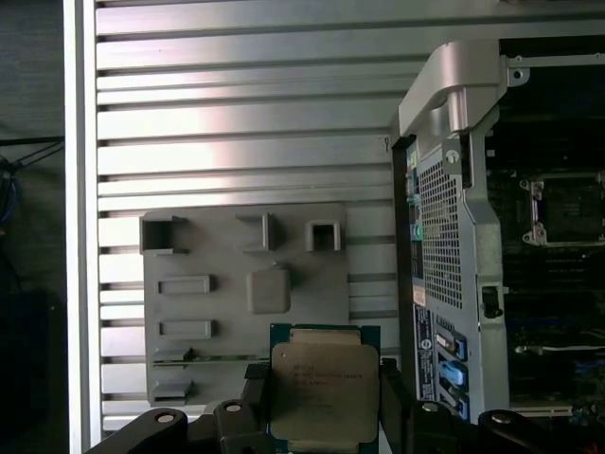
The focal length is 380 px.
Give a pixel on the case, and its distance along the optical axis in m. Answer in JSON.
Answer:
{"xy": [454, 217], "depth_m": 0.266}

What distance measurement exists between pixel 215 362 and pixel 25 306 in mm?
1110

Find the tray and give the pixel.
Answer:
[241,292]

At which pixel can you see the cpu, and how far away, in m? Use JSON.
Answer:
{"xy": [324, 393], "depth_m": 0.148}

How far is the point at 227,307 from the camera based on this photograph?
39.8cm

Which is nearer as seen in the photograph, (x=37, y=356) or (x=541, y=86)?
(x=541, y=86)

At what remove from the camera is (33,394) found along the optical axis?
3.890ft

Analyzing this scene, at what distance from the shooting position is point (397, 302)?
0.404 m

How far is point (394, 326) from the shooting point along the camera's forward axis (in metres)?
0.403

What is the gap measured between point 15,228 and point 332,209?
134.7 centimetres

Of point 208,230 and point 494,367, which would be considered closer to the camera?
point 494,367

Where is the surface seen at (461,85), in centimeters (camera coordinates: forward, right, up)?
(24.1, 10.2, 9.1)

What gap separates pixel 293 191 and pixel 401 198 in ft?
0.375

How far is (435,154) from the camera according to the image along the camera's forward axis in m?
0.306

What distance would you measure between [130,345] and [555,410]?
0.442 meters

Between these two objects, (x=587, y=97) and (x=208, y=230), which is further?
(x=208, y=230)

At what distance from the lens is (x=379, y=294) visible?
0.404 meters

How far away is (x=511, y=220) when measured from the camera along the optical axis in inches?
15.06

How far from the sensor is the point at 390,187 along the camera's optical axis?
0.409 metres

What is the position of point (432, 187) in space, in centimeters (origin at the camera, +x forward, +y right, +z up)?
(31.5, 10.9, 3.3)
